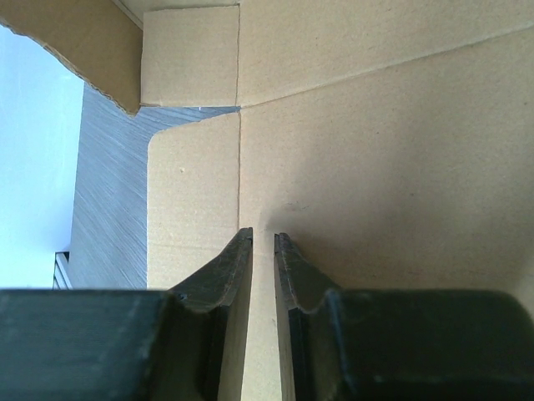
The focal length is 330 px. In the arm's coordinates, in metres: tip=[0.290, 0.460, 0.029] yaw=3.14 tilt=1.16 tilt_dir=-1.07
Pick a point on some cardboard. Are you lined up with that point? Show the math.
Cardboard: pixel (198, 77)
Where the gripper would land, going straight down: (278, 238)
Offset right in the picture: about -0.043 m
Offset up in the picture: about 0.088 m
Picture right, in the arm's axes = (cos(yaw), sin(yaw)) = (cos(3.14), sin(3.14)) = (-1.000, 0.002)
Picture up, in the arm's axes = (-sin(yaw), cos(yaw)) = (-0.002, -1.000)
Move = offset right * picture right + offset up * picture up = -0.043 * (-1.000, 0.002) + 0.088 * (-0.002, -1.000) = (0.043, -0.088) m
Goal = tip + move = (0.290, 0.460) + (0.043, -0.088) = (0.333, 0.372) m
Distance to move = sqrt(0.043^2 + (-0.088)^2) = 0.098 m
Lined up (within 0.02 m)? 0.098 >= 0.02, so no
